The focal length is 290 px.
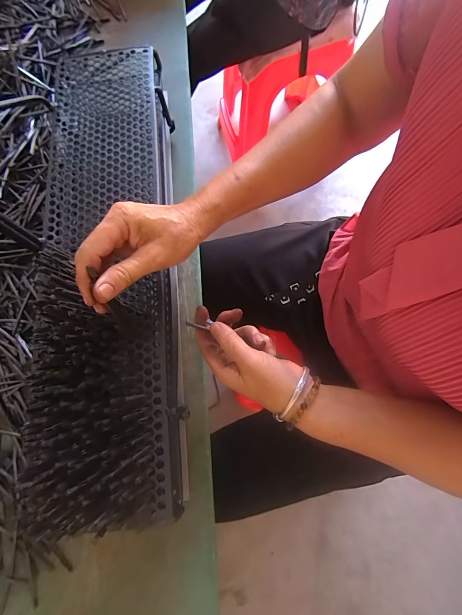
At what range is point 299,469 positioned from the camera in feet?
1.498

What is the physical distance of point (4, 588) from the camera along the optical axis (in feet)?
1.084

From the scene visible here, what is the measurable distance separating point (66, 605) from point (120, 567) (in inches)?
2.68

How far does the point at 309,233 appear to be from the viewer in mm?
455

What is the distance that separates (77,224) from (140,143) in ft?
0.439

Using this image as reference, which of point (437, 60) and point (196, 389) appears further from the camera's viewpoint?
point (196, 389)

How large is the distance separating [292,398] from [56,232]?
330mm

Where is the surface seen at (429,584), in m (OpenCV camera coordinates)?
(0.550, 0.768, 0.809)

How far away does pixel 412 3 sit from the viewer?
207mm

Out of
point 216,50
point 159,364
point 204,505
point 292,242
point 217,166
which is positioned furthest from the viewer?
point 217,166

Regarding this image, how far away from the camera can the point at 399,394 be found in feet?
1.038

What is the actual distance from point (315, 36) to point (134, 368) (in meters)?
0.902

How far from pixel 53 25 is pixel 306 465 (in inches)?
35.29

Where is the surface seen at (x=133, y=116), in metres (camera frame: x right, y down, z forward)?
(-0.130, -0.255, 0.390)

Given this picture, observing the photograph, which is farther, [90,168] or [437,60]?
[90,168]

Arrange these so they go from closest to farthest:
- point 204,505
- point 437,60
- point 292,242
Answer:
point 437,60 → point 204,505 → point 292,242

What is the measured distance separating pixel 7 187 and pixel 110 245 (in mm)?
326

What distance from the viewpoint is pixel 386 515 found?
87.6 cm

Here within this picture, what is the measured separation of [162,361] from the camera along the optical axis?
31.1cm

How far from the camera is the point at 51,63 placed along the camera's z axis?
518 millimetres

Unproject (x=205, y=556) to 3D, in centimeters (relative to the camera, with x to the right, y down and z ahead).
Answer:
(-2.9, 28.1, 32.8)

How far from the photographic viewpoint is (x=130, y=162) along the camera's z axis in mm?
375

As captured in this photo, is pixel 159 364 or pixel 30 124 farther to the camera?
pixel 30 124
